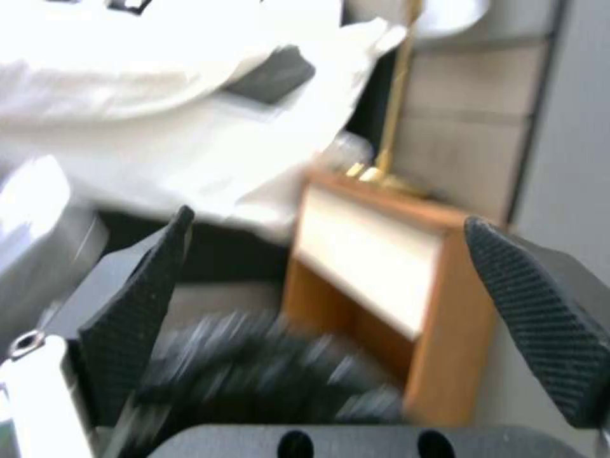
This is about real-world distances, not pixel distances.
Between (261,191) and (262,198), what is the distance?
1.2 centimetres

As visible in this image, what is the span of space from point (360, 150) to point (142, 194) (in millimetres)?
613

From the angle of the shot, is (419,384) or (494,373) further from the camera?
(494,373)

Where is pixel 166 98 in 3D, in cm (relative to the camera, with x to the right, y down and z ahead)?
(-25.9, -18.5, 57.3)

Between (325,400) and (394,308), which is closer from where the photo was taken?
(325,400)

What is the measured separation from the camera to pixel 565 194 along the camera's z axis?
618mm

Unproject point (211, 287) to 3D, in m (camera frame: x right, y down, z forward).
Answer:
(-0.223, 0.101, 0.736)

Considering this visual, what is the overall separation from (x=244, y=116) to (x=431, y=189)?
52.5 centimetres

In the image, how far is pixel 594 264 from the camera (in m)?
0.579

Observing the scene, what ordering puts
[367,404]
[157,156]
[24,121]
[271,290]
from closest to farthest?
1. [367,404]
2. [24,121]
3. [157,156]
4. [271,290]

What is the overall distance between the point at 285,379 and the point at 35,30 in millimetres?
556

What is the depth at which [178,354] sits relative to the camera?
0.178 meters

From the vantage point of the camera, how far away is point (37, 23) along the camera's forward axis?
461 millimetres

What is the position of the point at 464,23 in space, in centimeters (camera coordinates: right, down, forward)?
(37.7, -36.8, 72.2)

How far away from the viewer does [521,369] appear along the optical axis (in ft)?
2.192

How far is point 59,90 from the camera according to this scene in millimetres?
471

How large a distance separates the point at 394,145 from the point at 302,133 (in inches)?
13.17

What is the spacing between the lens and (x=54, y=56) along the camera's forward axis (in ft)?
1.509

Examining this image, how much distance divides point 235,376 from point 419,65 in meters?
0.911

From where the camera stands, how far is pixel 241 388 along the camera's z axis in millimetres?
178

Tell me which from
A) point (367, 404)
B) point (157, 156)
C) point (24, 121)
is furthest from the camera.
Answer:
point (157, 156)

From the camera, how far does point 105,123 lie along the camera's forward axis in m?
0.523

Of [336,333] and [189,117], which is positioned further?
[336,333]
